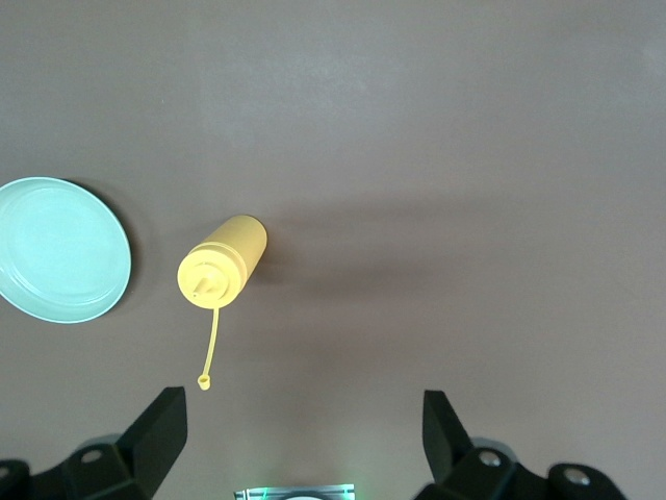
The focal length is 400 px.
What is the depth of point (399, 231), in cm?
54.3
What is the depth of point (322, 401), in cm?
61.8
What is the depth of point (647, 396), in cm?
62.0
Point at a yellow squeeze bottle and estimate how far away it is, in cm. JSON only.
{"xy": [213, 273], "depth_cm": 37.9}
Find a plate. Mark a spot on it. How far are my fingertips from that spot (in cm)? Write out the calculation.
Where the fingertips would meet: at (309, 398), depth ≈ 16.4 cm
Plate: at (66, 259), depth ≈ 54.6 cm
Forward = object depth - fingertip depth = 54.6 - 16.4 = 38.2 cm
Right of the fingertips ≈ -35.8 cm
Down from the fingertips ≈ -4.9 cm
Total distance = sqrt(forward^2 + right^2 + down^2) = sqrt(38.2^2 + (-35.8)^2 + (-4.9)^2) = 52.6 cm
